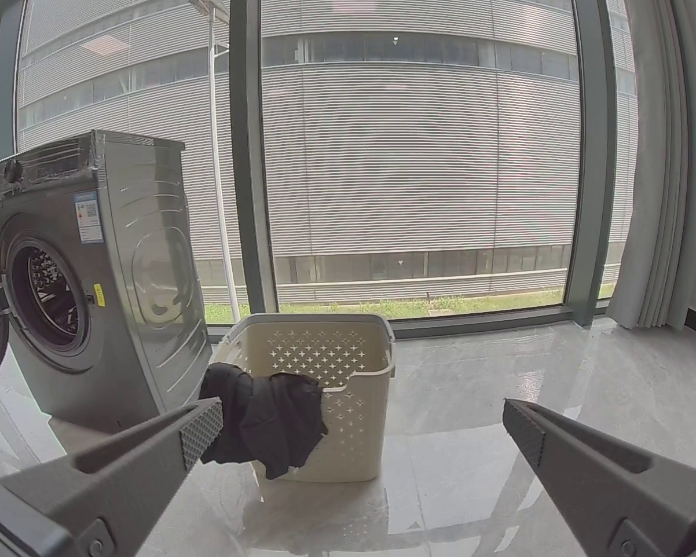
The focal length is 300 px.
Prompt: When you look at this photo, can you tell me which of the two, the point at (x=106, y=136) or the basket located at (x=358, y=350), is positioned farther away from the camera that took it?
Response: The basket located at (x=358, y=350)

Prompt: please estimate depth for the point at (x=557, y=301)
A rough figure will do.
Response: 54 inches

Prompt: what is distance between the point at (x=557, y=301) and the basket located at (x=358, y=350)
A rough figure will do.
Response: 48 inches

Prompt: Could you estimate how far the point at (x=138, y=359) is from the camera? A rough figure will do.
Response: 25 inches

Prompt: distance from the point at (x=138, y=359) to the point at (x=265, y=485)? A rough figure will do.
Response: 17 inches

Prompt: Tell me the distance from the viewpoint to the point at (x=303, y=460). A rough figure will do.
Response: 22 inches

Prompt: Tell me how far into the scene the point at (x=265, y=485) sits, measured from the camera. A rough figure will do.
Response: 26 inches

